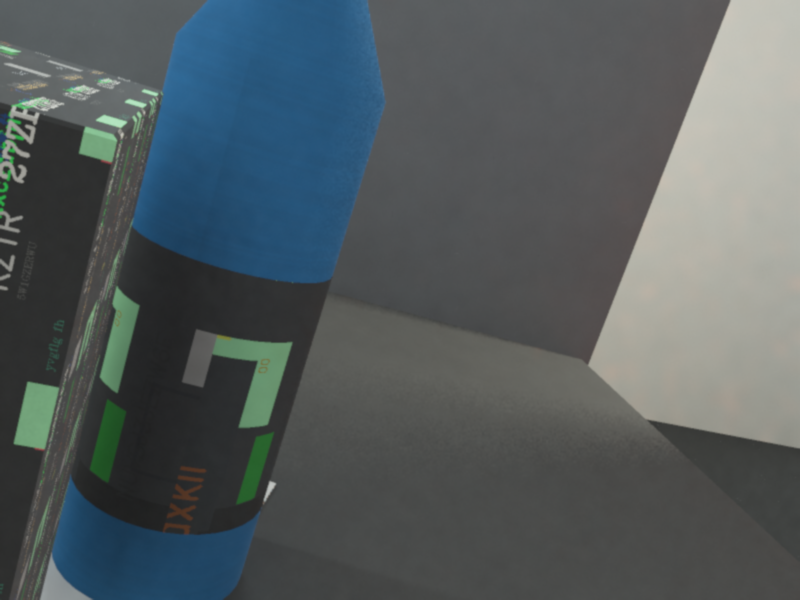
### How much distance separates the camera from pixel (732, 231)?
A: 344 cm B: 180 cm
A

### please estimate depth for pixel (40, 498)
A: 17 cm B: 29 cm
A

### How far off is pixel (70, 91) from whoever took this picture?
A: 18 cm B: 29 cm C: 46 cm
A

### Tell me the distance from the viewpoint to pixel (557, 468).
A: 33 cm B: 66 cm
B

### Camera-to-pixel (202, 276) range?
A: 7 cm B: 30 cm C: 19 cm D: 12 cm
B

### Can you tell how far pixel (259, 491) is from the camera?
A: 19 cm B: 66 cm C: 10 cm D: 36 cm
D

